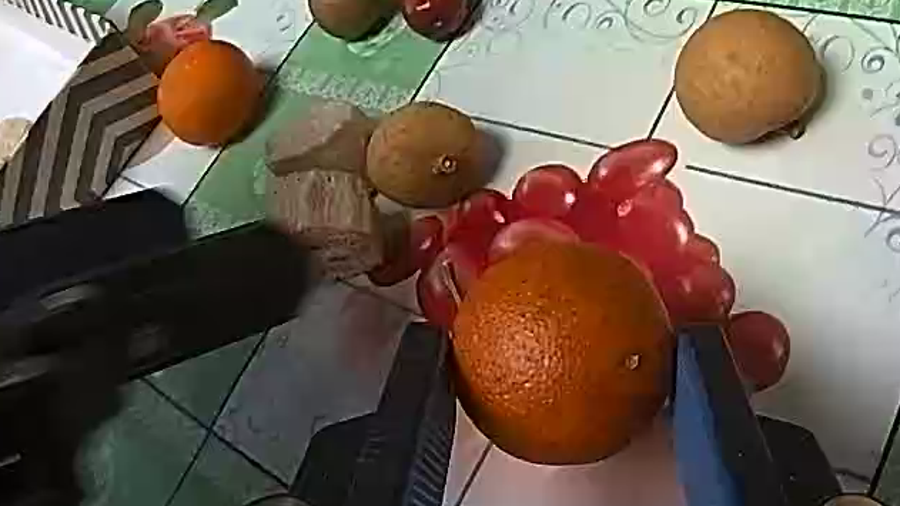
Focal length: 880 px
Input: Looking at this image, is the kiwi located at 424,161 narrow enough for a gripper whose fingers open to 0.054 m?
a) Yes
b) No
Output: a
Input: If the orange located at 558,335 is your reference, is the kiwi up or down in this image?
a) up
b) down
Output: a
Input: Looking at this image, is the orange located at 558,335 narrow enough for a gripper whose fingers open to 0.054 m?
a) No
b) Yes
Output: b
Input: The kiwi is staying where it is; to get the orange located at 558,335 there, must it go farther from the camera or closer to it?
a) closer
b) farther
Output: b
